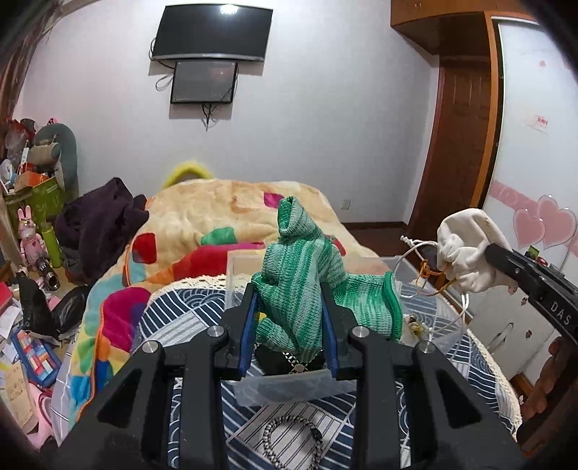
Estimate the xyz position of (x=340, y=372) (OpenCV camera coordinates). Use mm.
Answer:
(17, 45, 62)

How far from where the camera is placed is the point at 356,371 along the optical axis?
61 mm

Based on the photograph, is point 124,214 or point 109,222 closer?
point 109,222

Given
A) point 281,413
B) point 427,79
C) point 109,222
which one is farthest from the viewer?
point 427,79

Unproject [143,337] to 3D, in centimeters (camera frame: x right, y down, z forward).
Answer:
(-17.5, 12.4, 20.2)

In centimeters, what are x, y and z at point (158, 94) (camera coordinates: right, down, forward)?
(-82.5, -87.3, 101.6)

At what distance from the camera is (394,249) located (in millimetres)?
1843

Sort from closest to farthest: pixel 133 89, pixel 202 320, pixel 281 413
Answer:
pixel 281 413 → pixel 202 320 → pixel 133 89

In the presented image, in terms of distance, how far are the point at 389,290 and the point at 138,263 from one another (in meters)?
0.588

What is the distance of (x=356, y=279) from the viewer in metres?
0.129

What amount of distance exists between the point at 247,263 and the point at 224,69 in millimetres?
1322

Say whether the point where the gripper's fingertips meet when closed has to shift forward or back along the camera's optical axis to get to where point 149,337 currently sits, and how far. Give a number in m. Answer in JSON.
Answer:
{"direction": "forward", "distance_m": 0.073}

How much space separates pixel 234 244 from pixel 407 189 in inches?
86.27

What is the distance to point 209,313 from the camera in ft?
0.842

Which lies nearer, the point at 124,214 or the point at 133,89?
the point at 124,214

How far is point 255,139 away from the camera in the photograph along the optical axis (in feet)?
4.591

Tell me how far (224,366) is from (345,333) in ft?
0.149

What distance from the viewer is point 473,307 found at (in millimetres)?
955

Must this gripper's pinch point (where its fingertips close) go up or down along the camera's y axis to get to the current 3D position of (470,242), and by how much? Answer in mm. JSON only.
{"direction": "up", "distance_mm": 27}

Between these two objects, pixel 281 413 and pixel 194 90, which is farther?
pixel 194 90

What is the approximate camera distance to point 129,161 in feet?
3.750

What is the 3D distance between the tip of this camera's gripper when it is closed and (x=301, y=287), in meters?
0.032

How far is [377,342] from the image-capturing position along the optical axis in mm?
67

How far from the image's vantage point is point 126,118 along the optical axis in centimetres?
99.6

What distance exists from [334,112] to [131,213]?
149.5cm

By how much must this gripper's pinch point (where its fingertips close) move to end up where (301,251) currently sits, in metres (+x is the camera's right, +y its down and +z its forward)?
(0.006, -0.026, -0.021)

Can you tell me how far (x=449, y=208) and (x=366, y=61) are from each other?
1.480 metres
